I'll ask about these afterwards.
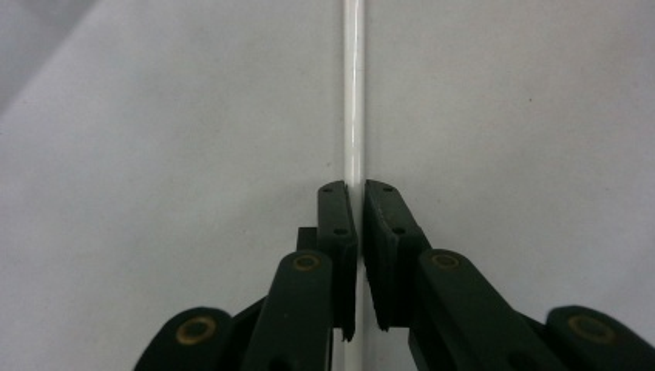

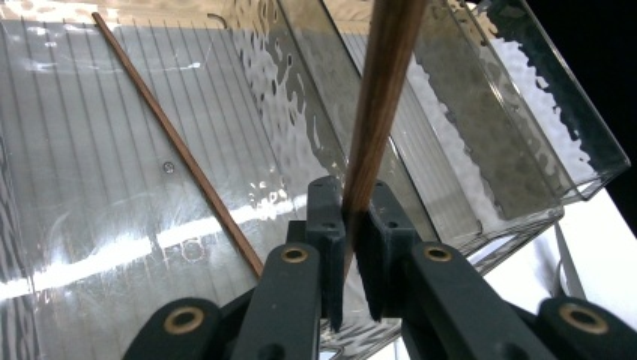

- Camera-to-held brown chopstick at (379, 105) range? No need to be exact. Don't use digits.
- six centimetres
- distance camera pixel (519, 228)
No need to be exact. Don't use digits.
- twenty-seven centimetres
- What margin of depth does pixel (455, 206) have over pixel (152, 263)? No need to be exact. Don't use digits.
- fourteen centimetres
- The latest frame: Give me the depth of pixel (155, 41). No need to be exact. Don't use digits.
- twenty-three centimetres
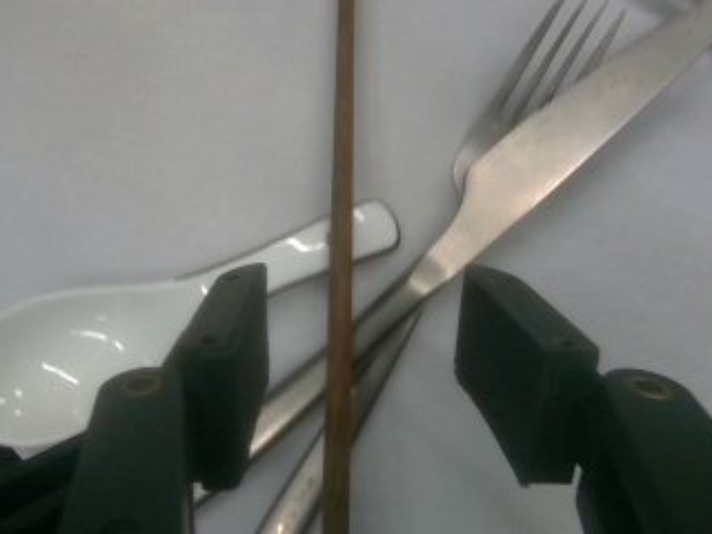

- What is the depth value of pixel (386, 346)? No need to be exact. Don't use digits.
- fourteen centimetres
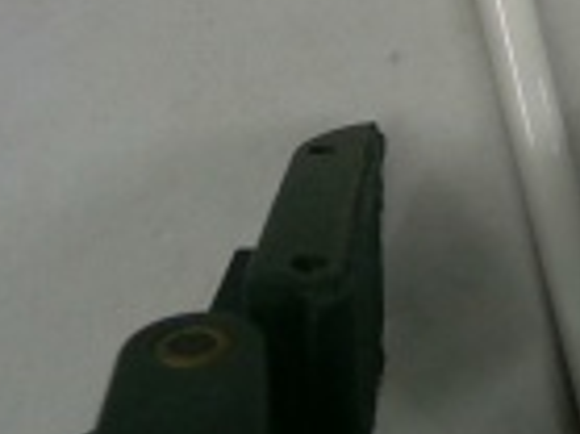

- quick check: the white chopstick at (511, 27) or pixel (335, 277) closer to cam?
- pixel (335, 277)
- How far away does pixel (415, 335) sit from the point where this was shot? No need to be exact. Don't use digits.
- eleven centimetres
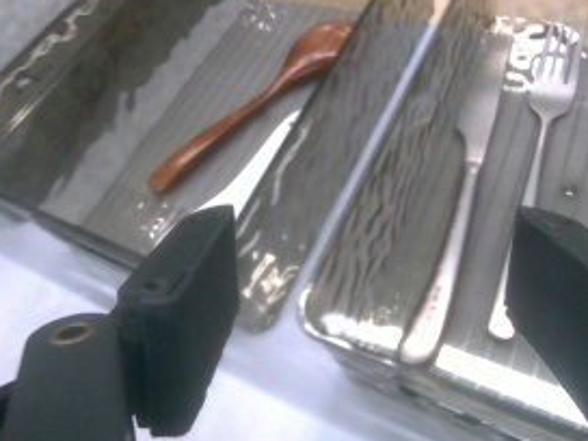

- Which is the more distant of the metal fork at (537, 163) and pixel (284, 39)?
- pixel (284, 39)
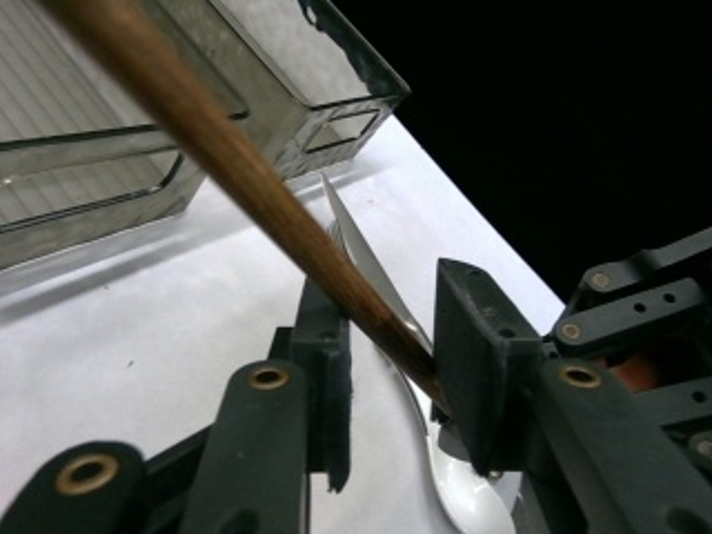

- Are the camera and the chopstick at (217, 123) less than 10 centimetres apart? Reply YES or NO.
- YES
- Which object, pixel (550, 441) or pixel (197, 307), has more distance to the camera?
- pixel (197, 307)
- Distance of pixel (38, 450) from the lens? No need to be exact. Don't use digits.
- seventeen centimetres
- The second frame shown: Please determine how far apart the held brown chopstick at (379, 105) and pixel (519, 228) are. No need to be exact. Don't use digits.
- twenty-seven centimetres
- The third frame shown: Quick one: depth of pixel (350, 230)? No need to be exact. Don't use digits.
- fifteen centimetres
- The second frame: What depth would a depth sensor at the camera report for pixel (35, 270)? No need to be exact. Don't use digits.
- fifteen centimetres
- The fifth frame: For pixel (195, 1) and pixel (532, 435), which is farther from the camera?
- pixel (195, 1)
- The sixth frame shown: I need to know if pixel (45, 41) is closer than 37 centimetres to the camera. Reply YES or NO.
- YES
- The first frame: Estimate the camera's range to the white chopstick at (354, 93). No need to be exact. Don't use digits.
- eleven centimetres
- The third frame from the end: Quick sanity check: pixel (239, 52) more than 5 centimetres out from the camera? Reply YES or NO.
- YES
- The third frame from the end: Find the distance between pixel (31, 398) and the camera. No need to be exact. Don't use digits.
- twelve centimetres
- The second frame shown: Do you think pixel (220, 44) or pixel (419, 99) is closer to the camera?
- pixel (220, 44)
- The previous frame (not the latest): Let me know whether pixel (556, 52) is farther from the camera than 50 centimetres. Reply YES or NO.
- NO
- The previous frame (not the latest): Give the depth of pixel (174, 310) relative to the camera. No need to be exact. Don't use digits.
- seven centimetres
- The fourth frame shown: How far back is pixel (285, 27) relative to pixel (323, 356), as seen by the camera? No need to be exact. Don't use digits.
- four centimetres
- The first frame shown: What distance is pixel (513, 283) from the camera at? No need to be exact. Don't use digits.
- eleven centimetres
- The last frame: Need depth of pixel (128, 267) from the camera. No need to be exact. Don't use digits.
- twenty-three centimetres
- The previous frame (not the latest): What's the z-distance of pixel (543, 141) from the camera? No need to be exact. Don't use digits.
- twenty-five centimetres
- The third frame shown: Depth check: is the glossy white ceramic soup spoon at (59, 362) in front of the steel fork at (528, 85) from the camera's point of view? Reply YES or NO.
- YES
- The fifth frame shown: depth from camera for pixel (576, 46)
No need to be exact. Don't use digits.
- twenty-eight centimetres
